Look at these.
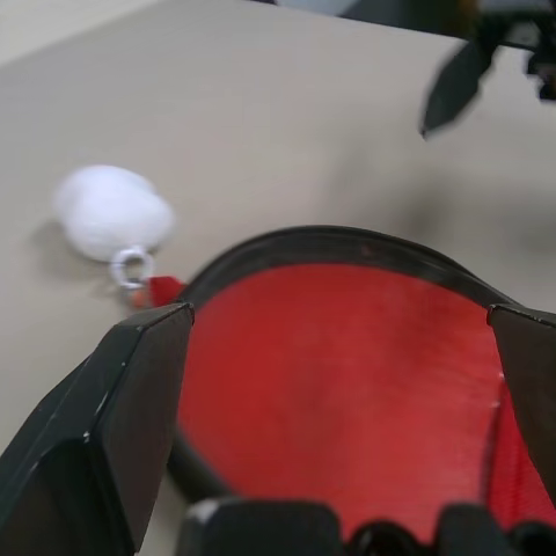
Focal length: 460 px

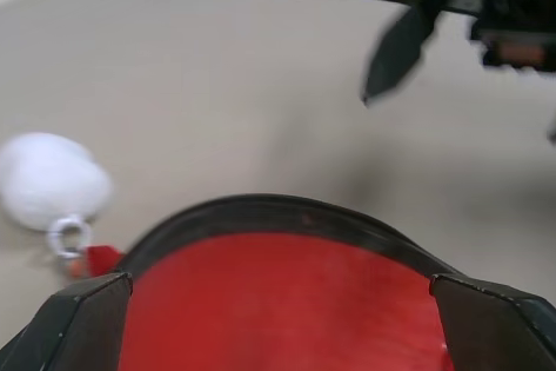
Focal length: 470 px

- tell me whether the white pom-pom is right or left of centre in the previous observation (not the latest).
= left
